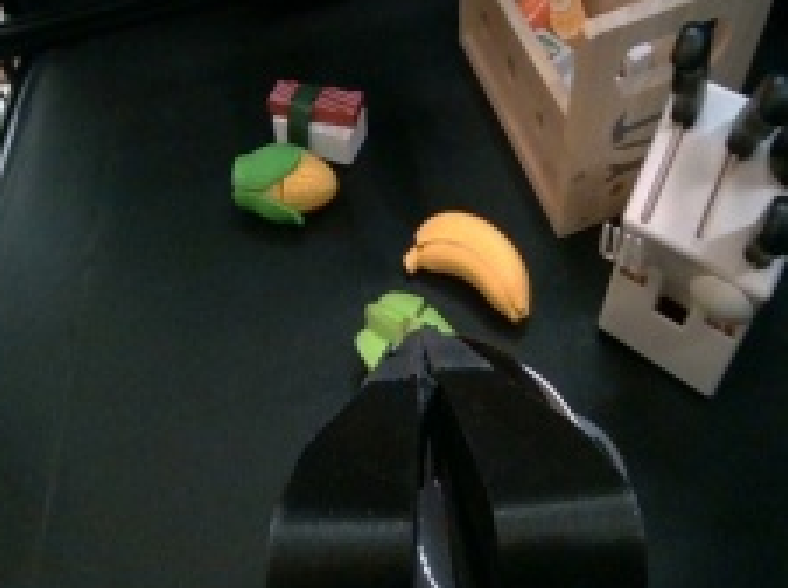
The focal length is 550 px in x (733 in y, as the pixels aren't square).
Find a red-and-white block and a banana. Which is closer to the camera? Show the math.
Red-and-white block: at (313, 117), depth ≈ 43.5 cm
Banana: at (478, 264), depth ≈ 36.2 cm
Comparison: 36.2 < 43.5
Answer: banana
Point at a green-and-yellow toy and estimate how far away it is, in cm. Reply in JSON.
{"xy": [285, 180], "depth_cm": 39.8}
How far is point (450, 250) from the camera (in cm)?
37.3
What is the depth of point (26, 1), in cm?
61.5
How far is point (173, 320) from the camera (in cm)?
38.1
